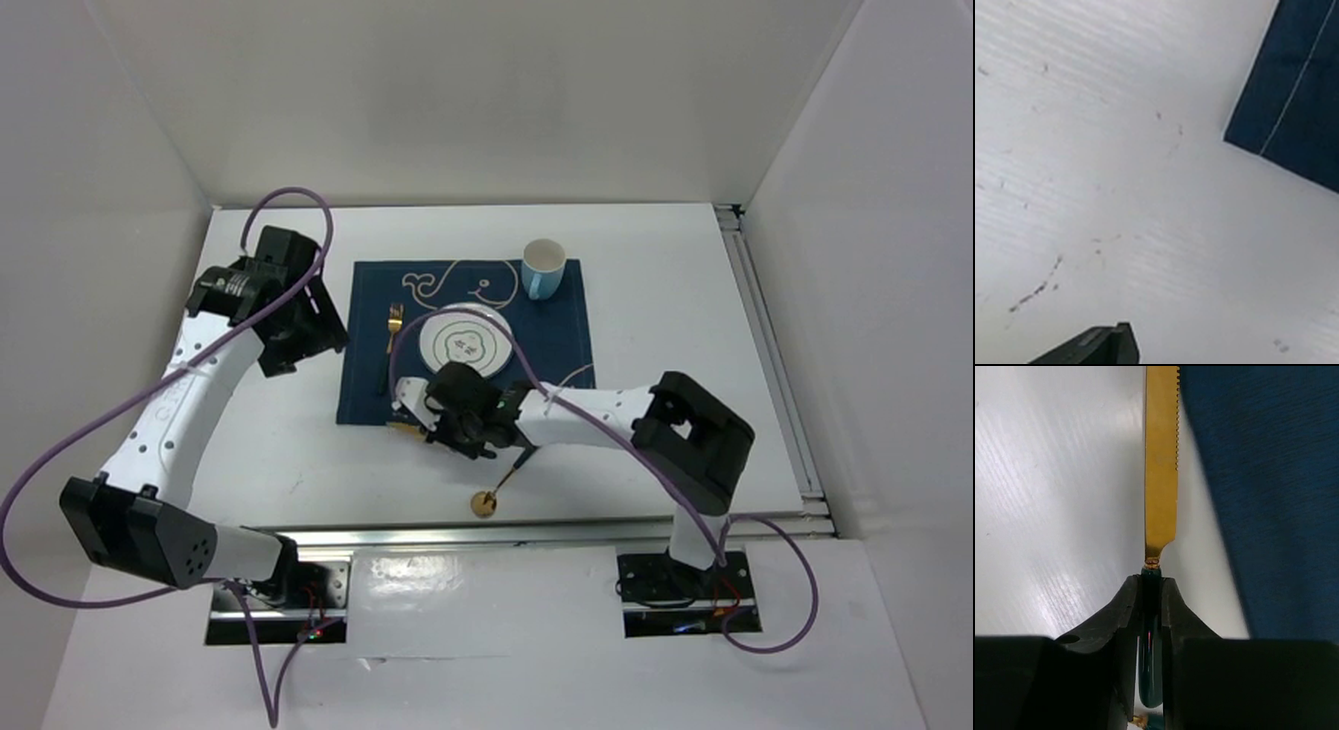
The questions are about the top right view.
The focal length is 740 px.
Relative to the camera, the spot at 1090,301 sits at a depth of 14.6 inches.
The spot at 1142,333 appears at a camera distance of 14.7 inches.
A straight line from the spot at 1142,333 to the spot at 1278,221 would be 3.6 inches long.
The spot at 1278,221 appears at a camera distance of 13.8 inches.
